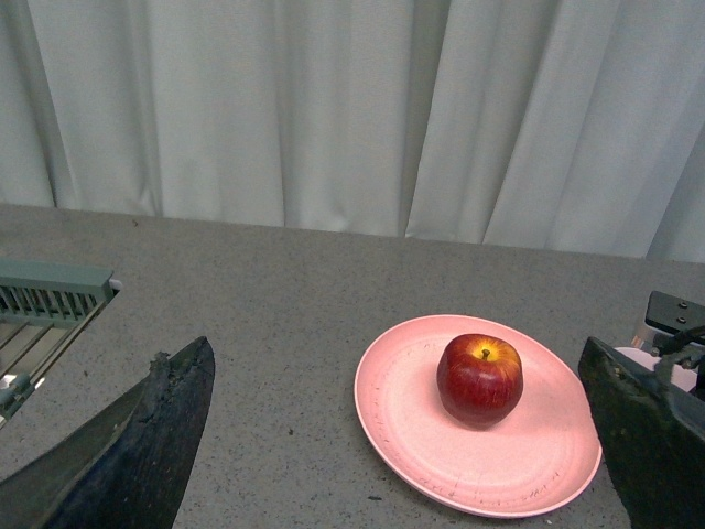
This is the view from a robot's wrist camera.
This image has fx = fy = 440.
| the apple at (479, 378) depth value | 37.4 cm |
| the plate at (408, 442) distance from lens | 39.4 cm |
| nearer item, point (555, 126) vs point (153, 479) | Point (153, 479) |
| real distance the plate at (408, 442) to the apple at (479, 378) | 8.8 cm |
| the white curtain at (331, 109) distance from viewpoint | 62.5 cm |
